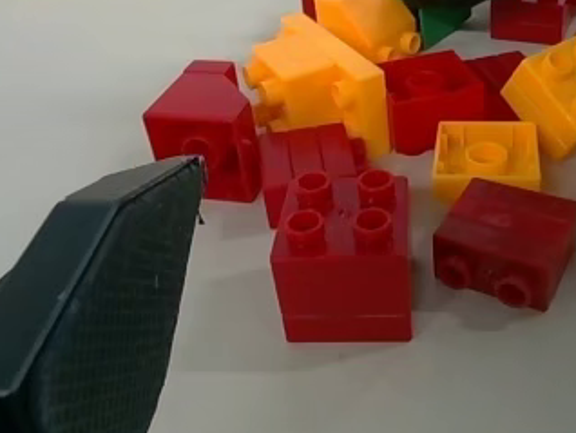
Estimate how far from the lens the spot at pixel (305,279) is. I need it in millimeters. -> 172
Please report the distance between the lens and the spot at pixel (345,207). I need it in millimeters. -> 182
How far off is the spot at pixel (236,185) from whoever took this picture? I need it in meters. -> 0.229
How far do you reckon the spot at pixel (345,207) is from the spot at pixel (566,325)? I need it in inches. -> 2.5
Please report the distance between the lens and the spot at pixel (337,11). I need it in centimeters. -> 26.5
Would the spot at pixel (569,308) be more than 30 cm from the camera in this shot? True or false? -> False
